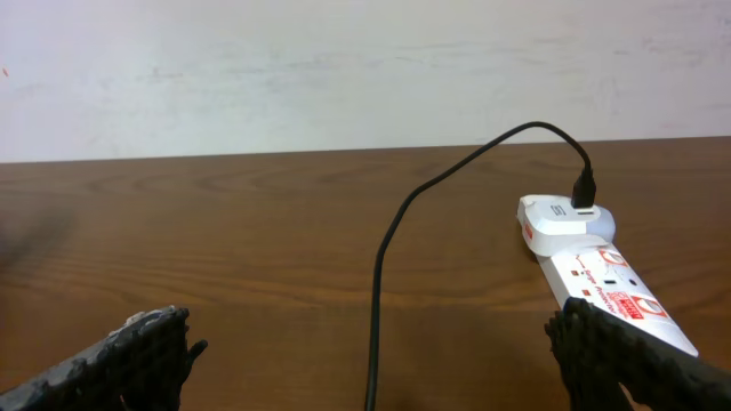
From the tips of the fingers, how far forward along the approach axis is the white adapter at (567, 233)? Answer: 8.0in.
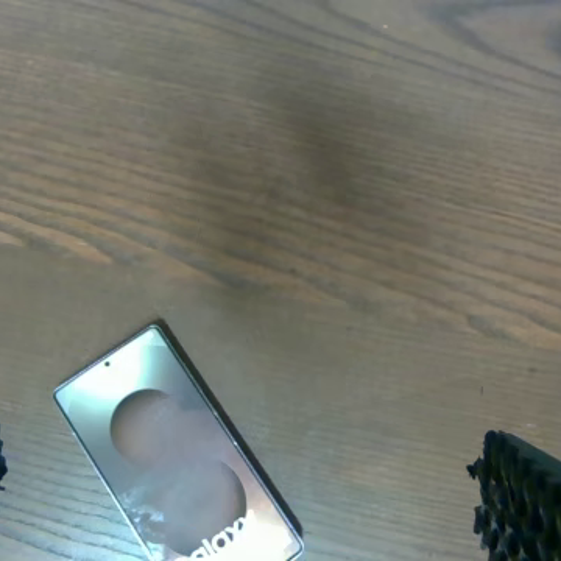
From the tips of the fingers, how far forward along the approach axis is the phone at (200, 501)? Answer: 5.6in.
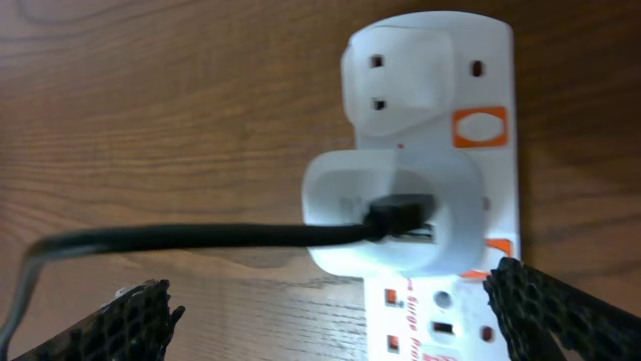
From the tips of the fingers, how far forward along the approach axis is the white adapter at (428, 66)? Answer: 2.8in.
